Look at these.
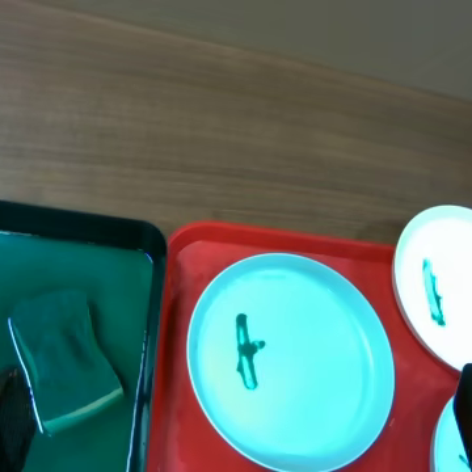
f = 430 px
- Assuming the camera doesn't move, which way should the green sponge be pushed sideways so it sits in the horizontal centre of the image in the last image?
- Right
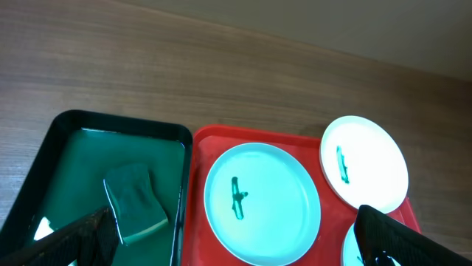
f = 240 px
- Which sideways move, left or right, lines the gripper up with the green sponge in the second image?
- Left
